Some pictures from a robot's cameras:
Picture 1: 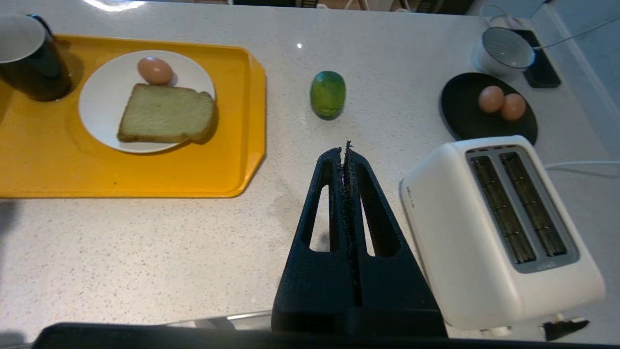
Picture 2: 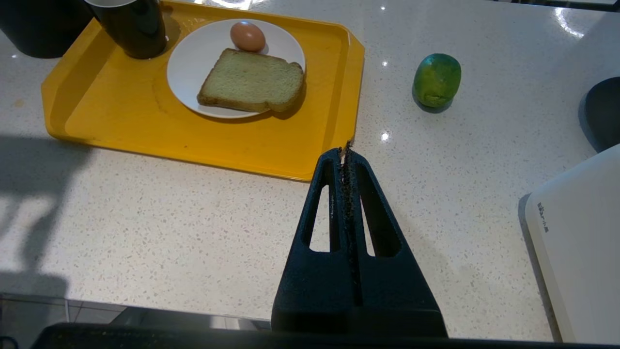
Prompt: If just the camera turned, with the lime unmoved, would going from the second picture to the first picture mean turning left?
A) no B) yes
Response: A)

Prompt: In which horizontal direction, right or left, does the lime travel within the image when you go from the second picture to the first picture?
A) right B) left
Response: B)

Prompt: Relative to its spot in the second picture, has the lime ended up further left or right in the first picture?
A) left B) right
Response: A)

